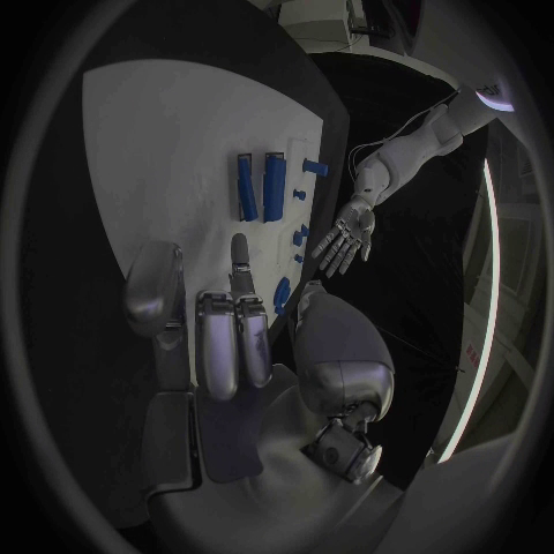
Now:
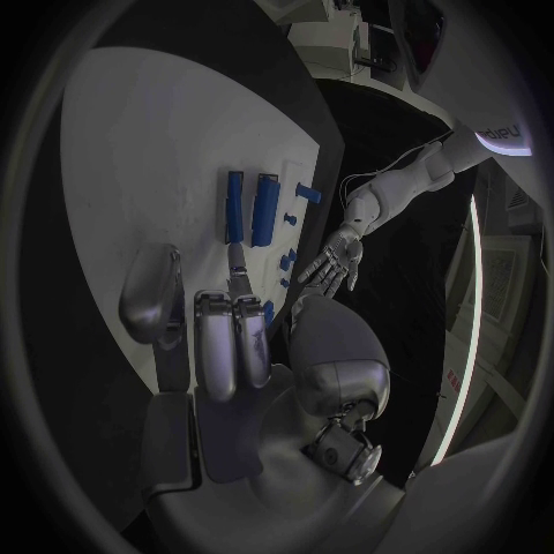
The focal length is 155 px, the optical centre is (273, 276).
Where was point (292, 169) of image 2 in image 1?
[297, 145]
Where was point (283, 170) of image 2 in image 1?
[288, 147]
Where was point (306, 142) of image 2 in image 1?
[309, 118]
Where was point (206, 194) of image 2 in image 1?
[219, 178]
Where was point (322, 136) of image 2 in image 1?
[325, 111]
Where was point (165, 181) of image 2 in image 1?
[182, 170]
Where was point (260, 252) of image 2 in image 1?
[273, 227]
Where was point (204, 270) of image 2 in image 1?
[222, 248]
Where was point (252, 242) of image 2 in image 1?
[264, 218]
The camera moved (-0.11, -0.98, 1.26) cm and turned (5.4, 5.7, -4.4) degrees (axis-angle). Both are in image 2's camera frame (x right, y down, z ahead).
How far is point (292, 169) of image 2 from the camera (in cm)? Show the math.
Same point in image 1: (297, 145)
Lens distortion: too large to triangulate
Depth ≈ 21.8 cm
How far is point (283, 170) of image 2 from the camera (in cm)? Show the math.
Same point in image 1: (288, 147)
Lens distortion: too large to triangulate
Depth ≈ 20.5 cm
